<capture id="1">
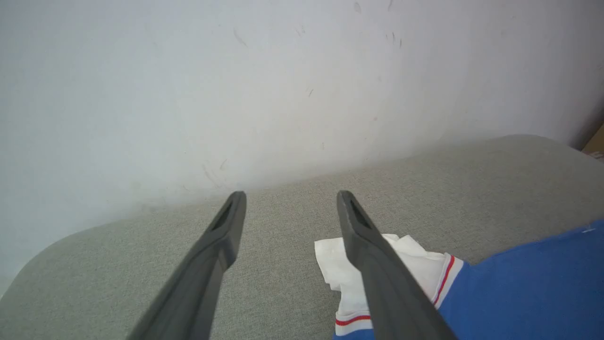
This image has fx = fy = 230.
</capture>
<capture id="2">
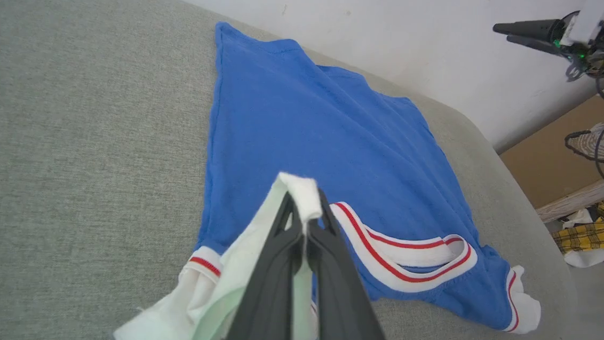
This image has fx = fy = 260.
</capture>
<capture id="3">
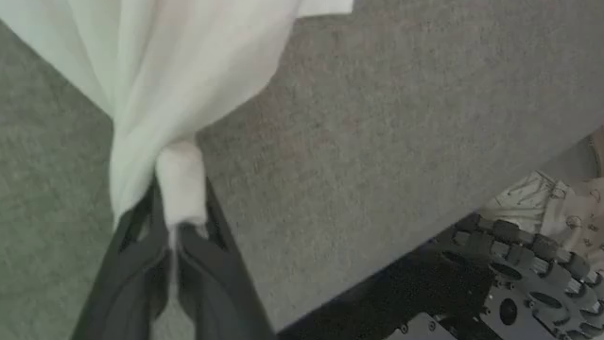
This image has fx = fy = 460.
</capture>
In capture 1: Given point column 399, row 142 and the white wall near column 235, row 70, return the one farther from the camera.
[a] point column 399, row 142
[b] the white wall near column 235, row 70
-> a
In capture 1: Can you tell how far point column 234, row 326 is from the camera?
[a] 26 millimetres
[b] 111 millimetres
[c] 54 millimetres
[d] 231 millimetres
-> d
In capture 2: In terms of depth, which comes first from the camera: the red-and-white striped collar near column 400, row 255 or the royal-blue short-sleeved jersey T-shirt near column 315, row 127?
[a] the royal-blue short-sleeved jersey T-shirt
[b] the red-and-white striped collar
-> b
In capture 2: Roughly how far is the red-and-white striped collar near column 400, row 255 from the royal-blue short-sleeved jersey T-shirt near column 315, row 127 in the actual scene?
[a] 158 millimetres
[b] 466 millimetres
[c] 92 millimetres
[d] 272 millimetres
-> a
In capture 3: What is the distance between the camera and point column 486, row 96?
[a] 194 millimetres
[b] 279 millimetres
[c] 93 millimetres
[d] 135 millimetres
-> a
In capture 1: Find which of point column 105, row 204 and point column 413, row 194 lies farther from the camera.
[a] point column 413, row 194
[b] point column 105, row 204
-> b
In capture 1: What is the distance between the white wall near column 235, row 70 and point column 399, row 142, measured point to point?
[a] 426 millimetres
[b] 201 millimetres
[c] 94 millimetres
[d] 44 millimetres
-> a
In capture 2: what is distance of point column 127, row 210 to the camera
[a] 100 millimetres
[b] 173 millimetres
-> b
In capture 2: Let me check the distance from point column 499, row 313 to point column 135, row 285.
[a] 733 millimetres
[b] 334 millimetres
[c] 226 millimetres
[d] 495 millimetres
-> b
